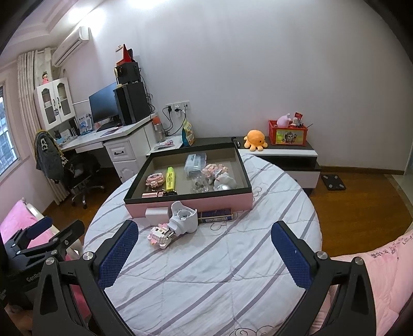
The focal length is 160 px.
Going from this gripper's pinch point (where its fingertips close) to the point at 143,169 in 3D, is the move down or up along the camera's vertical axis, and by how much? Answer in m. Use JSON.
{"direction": "up", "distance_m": 0.058}

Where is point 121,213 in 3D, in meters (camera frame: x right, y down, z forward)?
(-0.212, 0.093, 0.364)

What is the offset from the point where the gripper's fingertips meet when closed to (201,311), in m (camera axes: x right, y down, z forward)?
(-0.004, 0.154, 0.038)

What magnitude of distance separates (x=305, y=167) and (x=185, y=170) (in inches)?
43.22

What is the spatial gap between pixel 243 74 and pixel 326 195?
1333 mm

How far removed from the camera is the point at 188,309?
0.17 metres

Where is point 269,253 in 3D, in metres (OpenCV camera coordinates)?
(0.110, 0.129, 0.230)

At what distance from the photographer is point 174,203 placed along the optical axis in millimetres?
303

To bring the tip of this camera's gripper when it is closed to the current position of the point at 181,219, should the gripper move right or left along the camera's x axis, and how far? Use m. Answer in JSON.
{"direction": "left", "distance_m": 0.040}

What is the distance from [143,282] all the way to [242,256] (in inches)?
6.90

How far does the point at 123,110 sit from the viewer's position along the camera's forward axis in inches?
46.85

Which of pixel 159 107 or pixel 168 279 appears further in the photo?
pixel 159 107

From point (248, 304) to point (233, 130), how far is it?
145.9 cm

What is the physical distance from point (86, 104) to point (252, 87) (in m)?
2.11

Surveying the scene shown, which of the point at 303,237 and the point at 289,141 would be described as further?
the point at 289,141

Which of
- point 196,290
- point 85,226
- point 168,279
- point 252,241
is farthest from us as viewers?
point 85,226

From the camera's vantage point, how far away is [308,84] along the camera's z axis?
1.02 meters

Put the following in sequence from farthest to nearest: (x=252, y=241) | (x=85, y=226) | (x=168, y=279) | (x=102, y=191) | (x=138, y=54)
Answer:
(x=102, y=191)
(x=85, y=226)
(x=138, y=54)
(x=252, y=241)
(x=168, y=279)

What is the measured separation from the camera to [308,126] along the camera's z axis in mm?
1234

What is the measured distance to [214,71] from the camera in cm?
118.0

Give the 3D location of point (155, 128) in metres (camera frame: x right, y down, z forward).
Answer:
(-0.475, -0.479, 1.466)

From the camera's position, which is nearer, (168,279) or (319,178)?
(168,279)

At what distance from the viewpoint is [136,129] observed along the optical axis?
125.3 cm

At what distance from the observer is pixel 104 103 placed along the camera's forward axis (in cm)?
136.6

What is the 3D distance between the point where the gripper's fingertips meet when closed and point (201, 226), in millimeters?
191

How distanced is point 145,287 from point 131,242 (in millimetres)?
183

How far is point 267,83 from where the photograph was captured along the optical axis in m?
1.14
